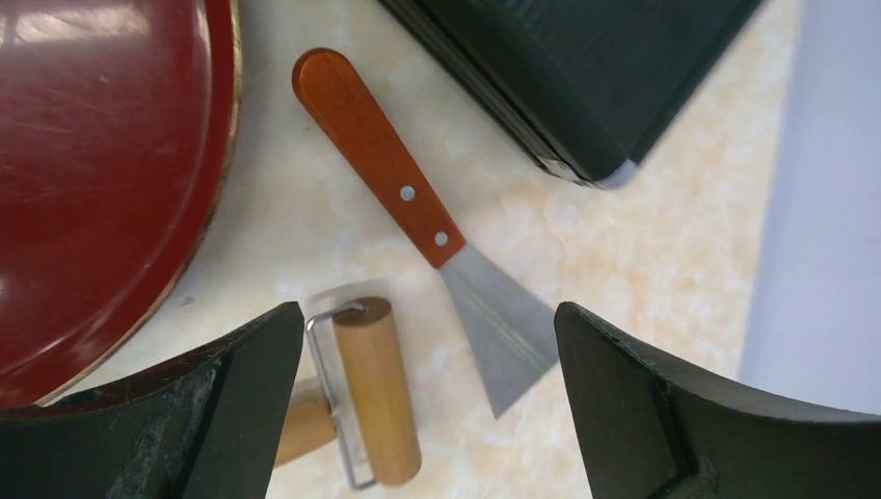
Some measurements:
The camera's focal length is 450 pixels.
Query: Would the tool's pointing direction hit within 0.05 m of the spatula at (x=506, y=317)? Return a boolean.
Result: false
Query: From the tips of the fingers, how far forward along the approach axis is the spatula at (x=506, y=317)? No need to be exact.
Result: 7 cm in the pointing direction.
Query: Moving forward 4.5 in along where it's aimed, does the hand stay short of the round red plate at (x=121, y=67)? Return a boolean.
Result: false
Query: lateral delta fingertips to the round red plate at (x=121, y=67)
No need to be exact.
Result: I'd say 11 cm to the left.
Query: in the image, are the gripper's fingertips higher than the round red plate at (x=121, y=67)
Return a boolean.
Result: False.
